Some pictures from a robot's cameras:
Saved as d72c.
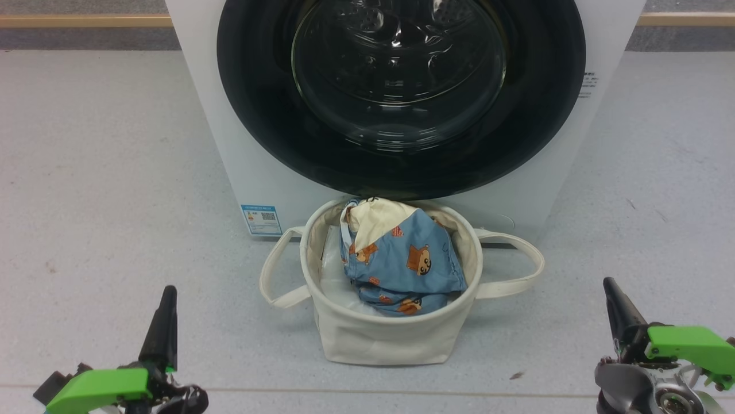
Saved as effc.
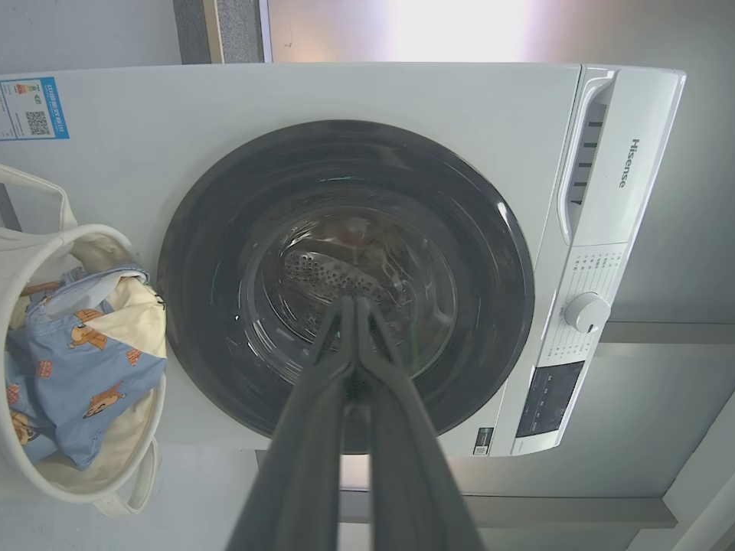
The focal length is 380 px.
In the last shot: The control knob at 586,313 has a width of 54 mm.
